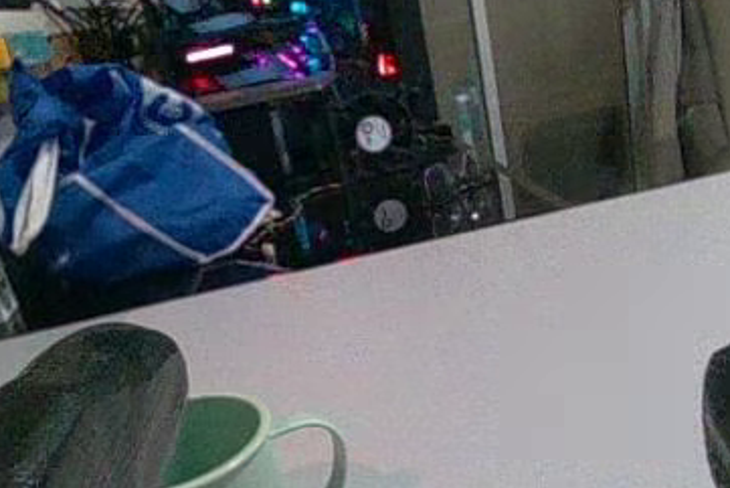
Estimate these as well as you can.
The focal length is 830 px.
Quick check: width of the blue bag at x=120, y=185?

26.9 cm.

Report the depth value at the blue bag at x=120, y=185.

82.7 cm.

